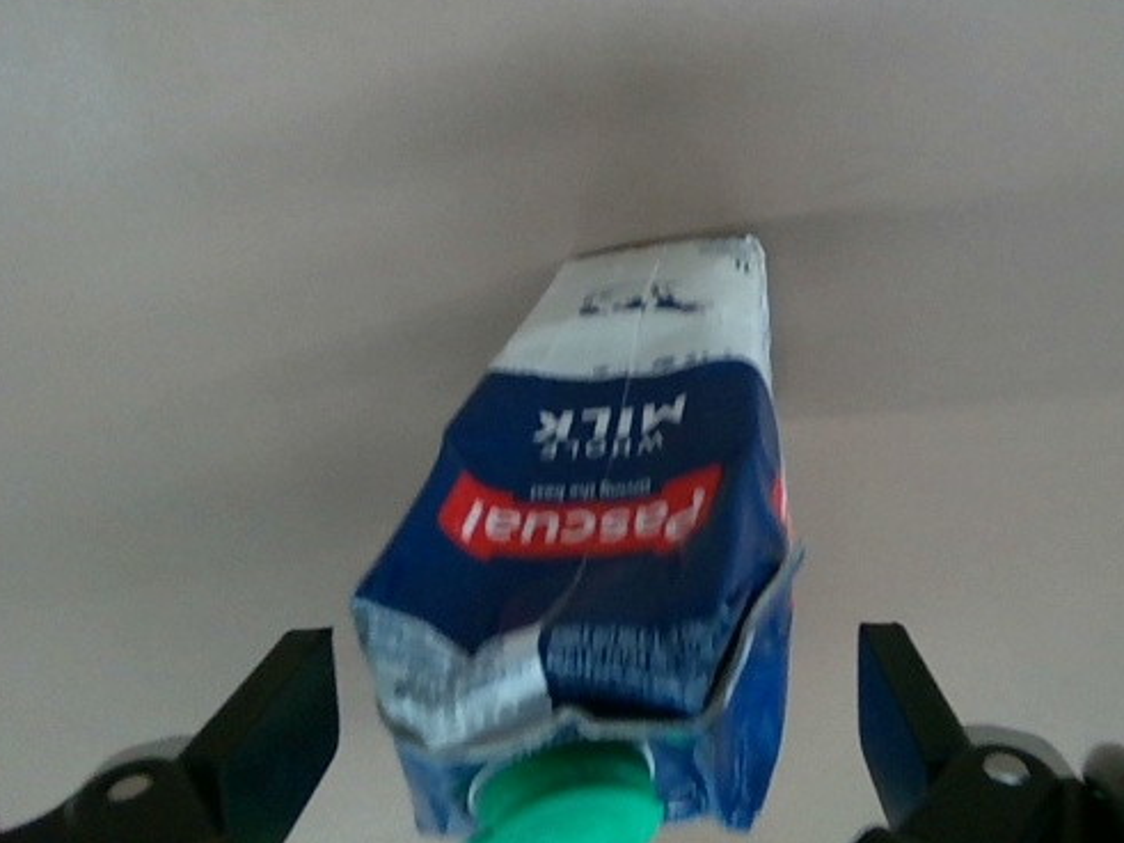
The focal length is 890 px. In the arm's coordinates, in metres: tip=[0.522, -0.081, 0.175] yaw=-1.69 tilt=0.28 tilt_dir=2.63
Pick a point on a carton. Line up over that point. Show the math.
Carton: pixel (605, 521)
Going straight down, the gripper lands at: (597, 640)
Error right in the image ≈ 0.001 m
Error up in the image ≈ 0.019 m
Image right, in the arm's axes = (cos(yaw), sin(yaw)) = (cos(-1.69), sin(-1.69)) = (-0.119, -0.993)
Image up, in the arm's axes = (-sin(yaw), cos(yaw)) = (0.993, -0.119)
Move = error right × image right + error up × image up = 0.001 × (-0.119, -0.993) + 0.019 × (0.993, -0.119) = (0.019, -0.003) m
Target = tip + move = (0.522, -0.081) + (0.019, -0.003) = (0.541, -0.084) m
Distance to move = √(0.019² + (-0.003)²) = 0.019 m
Lined up to begin with (within 0.02 m)? 0.019 < 0.02, so yes
